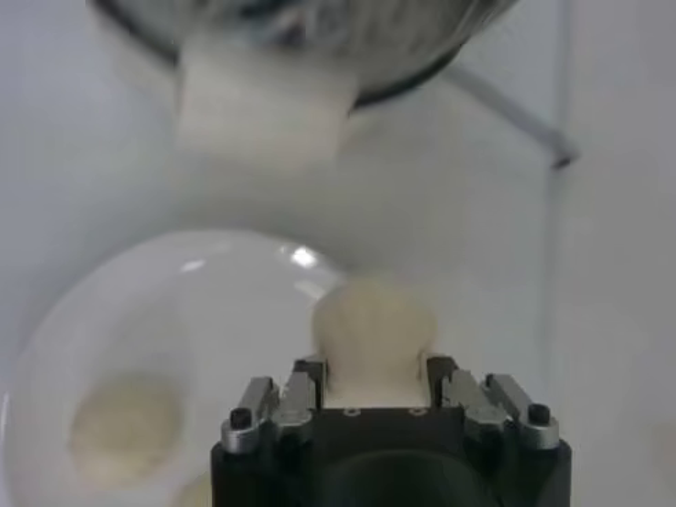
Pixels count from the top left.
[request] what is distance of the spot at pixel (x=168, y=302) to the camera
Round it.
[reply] Somewhere near 38 centimeters.
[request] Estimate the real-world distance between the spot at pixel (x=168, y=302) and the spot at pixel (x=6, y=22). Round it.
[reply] Looks like 25 centimeters.
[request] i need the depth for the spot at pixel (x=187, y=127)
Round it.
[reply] Roughly 22 centimeters.
